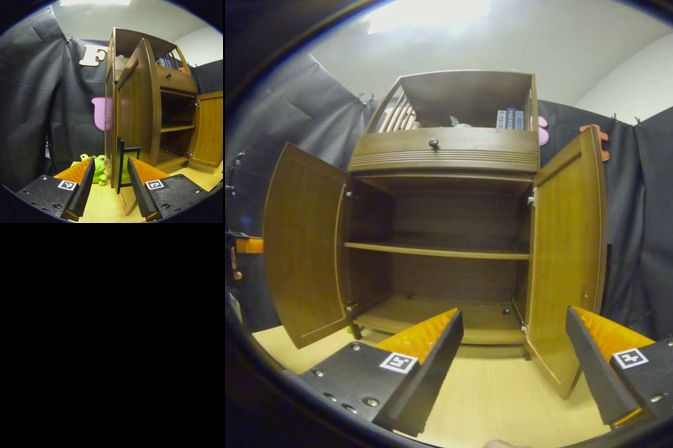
Query: What's the camera's distance to point [582, 350]? Report lengths in cm. No need to be exact. Answer in JSON.
Result: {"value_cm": 8}
Query: Depth of point [599, 169] from the viewer? Report lengths in cm. No need to be exact. Answer in JSON.
Result: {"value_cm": 19}
Query: Camera distance of point [495, 129]? Report lengths in cm. No need to be exact. Answer in JSON.
Result: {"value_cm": 51}
Query: Work out how far point [448, 260] is from the camera's viewpoint. Report lengths in cm. No need to be exact. Answer in JSON.
Result: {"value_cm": 88}
Query: What distance is point [598, 244] from the camera at? Report lengths in cm. No need to be exact. Answer in JSON.
Result: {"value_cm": 19}
Query: Say whether point [365, 291] sits closer to the lens than point [530, 199] does. Answer in JSON.
Result: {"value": false}
Query: Estimate the real-world distance between point [448, 260] and point [599, 169]. Report lengths in cm. No need to be exact. Answer in JSON.
Result: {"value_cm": 76}
